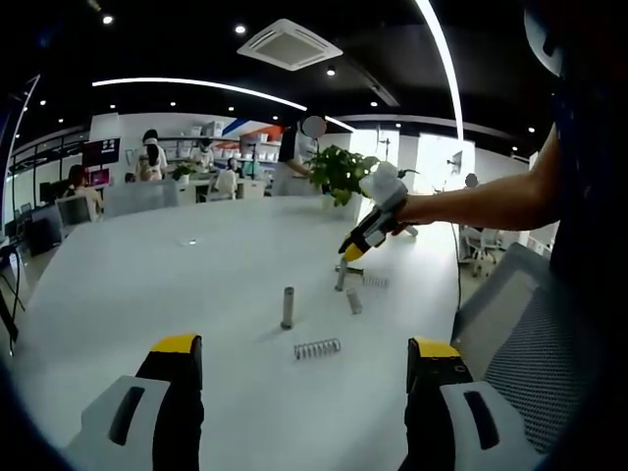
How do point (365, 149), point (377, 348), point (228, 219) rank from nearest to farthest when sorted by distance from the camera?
point (377, 348) → point (228, 219) → point (365, 149)

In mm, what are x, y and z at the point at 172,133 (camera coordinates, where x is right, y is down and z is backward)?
(-3445, -2711, -3782)

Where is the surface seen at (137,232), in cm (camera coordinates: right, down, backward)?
(-58.7, -3.8, -52.4)

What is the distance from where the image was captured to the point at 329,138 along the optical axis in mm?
5785

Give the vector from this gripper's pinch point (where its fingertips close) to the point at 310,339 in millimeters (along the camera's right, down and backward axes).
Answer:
(-4, 60, -124)

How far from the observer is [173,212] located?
81.3 cm

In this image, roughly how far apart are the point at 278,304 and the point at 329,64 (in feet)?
13.369

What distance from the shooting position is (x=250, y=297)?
30.9 cm

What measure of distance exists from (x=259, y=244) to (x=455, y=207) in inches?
18.00

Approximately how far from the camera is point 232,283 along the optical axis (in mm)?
341

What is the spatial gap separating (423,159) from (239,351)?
213.84 inches

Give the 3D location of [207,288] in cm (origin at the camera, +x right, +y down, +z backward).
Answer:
(-17.3, 7.6, -31.1)

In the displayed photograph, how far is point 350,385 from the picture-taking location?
0.175 m

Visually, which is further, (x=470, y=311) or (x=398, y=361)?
(x=470, y=311)

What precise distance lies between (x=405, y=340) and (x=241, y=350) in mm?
211

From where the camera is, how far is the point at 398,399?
0.153 metres

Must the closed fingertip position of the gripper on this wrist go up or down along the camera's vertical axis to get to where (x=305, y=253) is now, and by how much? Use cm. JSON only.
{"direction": "up", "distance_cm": 3.3}

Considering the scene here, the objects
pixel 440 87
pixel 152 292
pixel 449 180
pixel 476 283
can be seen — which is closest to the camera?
pixel 152 292

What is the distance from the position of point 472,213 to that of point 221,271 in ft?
1.561

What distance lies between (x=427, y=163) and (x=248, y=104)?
4.830 meters

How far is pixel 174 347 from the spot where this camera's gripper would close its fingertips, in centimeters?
8.1

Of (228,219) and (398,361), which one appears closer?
(398,361)

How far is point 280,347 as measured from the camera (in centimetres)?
22.0

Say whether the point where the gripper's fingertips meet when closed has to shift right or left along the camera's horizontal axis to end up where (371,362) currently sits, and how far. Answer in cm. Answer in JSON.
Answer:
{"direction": "right", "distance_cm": 6.6}

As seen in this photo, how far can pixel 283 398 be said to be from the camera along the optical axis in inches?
6.08

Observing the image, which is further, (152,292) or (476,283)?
(476,283)

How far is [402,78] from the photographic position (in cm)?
261.1
